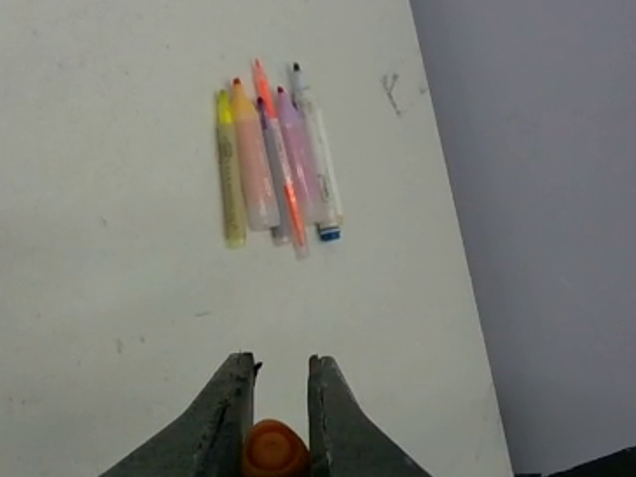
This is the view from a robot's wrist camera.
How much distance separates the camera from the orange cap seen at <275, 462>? 10.9 cm.
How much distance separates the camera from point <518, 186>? 74.7 cm.
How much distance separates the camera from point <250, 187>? 45.1 cm.
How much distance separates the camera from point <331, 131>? 56.3 cm.
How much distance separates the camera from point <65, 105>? 35.8 cm.
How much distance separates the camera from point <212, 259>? 42.2 cm.
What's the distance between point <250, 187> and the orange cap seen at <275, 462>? 35.1 cm.
